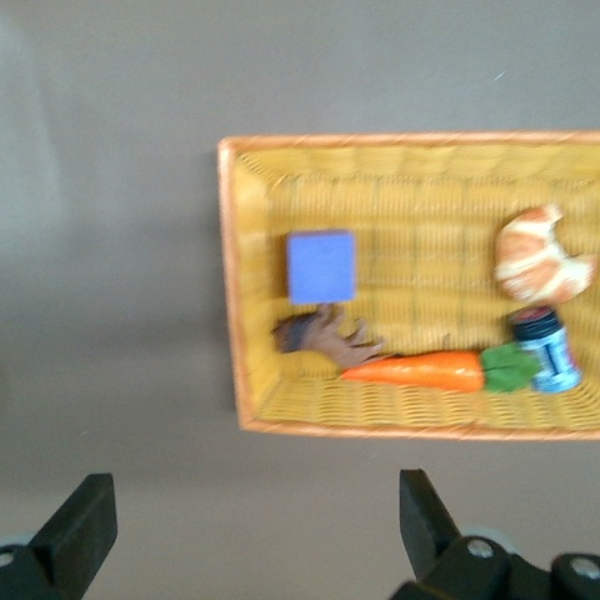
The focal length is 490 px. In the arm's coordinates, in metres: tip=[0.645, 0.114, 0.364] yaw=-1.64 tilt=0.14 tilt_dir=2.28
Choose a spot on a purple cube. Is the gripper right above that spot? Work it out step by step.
Purple cube: at (320, 255)
Going straight down, the gripper lands at: (308, 299)
Offset right in the image: about 0.011 m
Offset up in the image: about 0.040 m
Image right, in the arm's axes = (cos(yaw), sin(yaw)) = (cos(-1.64), sin(-1.64)) = (-0.069, -0.998)
Image up, in the arm's axes = (-sin(yaw), cos(yaw)) = (0.998, -0.069)
Move = offset right * image right + offset up * image up = 0.011 * (-0.069, -0.998) + 0.040 * (0.998, -0.069) = (0.039, -0.014) m
Goal = tip + move = (0.645, 0.114) + (0.039, -0.014) = (0.684, 0.100) m
Length of the move = sqrt(0.039^2 + (-0.014)^2) = 0.041 m
Lined up (within 0.02 m)? 0.041 >= 0.02, so no
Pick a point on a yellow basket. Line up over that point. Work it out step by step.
Yellow basket: at (426, 200)
Going straight down, the gripper lands at: (308, 299)
Offset right in the image: about 0.114 m
Offset up in the image: about 0.088 m
Image right, in the arm's axes = (cos(yaw), sin(yaw)) = (cos(-1.64), sin(-1.64)) = (-0.069, -0.998)
Image up, in the arm's axes = (-sin(yaw), cos(yaw)) = (0.998, -0.069)
Move = offset right * image right + offset up * image up = 0.114 * (-0.069, -0.998) + 0.088 * (0.998, -0.069) = (0.080, -0.120) m
Goal = tip + move = (0.645, 0.114) + (0.080, -0.120) = (0.725, -0.006) m
Length of the move = sqrt(0.080^2 + (-0.120)^2) = 0.144 m
Lined up already (within 0.02 m)? 0.144 >= 0.02, so no
